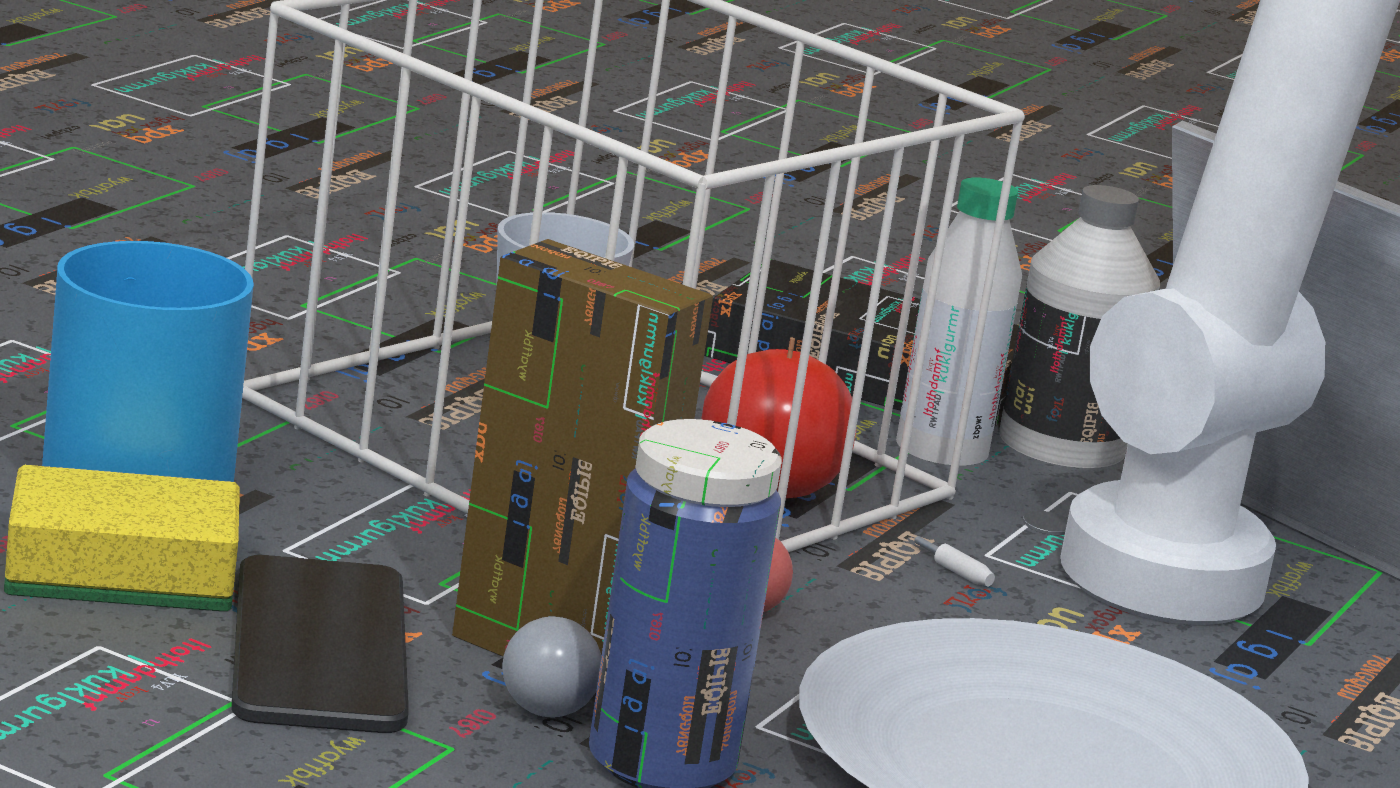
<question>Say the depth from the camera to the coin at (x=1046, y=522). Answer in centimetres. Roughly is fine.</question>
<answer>Around 172 centimeters.</answer>
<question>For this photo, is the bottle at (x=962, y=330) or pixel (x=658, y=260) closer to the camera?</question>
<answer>The bottle at (x=962, y=330).</answer>
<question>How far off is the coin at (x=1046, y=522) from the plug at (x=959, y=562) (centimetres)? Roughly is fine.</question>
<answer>Around 9 centimeters.</answer>
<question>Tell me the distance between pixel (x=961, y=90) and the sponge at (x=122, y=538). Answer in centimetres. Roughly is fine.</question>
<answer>Around 49 centimeters.</answer>
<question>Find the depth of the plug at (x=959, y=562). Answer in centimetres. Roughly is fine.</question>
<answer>Around 165 centimeters.</answer>
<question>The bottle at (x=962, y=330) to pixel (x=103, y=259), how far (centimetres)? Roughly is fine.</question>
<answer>Around 45 centimeters.</answer>
